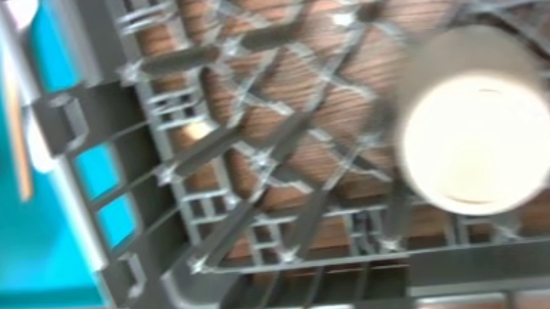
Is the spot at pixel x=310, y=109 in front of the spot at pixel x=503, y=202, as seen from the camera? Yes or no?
no
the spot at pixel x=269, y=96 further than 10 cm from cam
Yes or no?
yes
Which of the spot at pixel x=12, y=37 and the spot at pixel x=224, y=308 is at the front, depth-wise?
the spot at pixel x=12, y=37
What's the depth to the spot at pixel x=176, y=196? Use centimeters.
roughly 33.5 cm
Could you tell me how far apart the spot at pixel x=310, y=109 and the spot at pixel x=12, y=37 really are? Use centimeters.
roughly 15.8 cm
